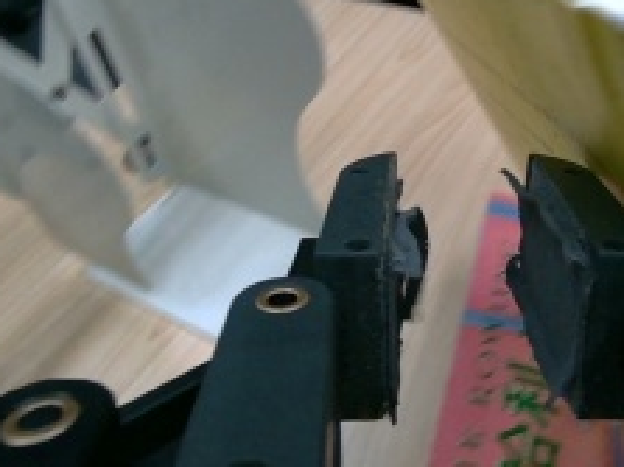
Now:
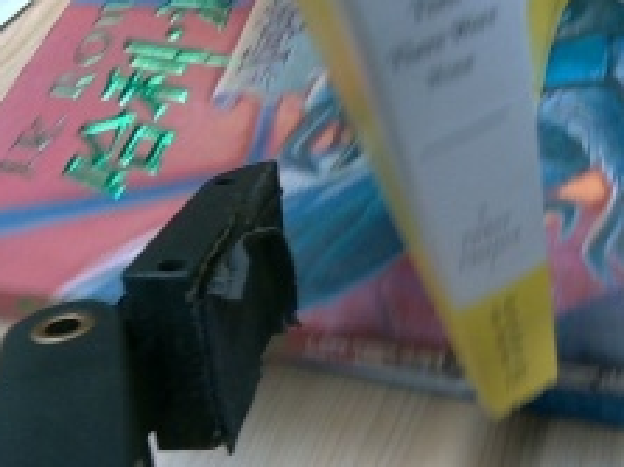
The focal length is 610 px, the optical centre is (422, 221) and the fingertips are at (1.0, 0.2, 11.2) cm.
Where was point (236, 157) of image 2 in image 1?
out of view
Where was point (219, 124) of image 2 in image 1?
[587, 440]
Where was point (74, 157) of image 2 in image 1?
[501, 460]
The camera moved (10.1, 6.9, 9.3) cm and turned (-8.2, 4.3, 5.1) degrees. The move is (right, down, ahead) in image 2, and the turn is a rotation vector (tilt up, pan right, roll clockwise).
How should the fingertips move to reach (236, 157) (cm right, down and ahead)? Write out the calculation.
Match in image 1: out of view, so can't triangulate
Depth by eye ≈ 14.4 cm
Right of the camera = (x − centre x) × depth / focal length = (236 − 422) × 14.4 / 610 = -4.4 cm
Down from the camera = (y − centre y) × depth / focal length = (157 − 221) × 14.4 / 610 = -1.5 cm
Offset = (right, down, depth) − fingertips = (-4.4, -1.5, 14.4) − (1.0, 0.2, 11.2) = (-5.4, -1.7, 3.2) cm
Is that point where the fingertips would close? no
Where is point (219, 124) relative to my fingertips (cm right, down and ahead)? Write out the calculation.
Match in image 1: (587, 440)
Lens distortion: small
Without the rotation = (587, 440) rotated by (8.2, -4.3, -5.1) degrees = (547, 330)
Disparity in x = 547 − 219 = 328 px
Pixels from centre = 547 − 422 = 125 px
Depth = (focal length × move right − pixels from centre × move ahead) / disparity = (610 × 10.1 − 125 × 9.3) / 328 = (6161 − 1162.5) / 328 = 4998.5 / 328 = 15.2 cm
Right of the camera = (x − centre x) × depth / focal length = (219 − 422) × 15.2 / 610 = -5.1 cm
Down from the camera = (y − centre y) × depth / focal length = (124 − 221) × 15.2 / 610 = -2.4 cm
Offset = (right, down, depth) − fingertips = (-5.1, -2.4, 15.2) − (1.0, 0.2, 11.2) = (-6.1, -2.6, 4.0) cm
Is that point where the fingertips would close? no
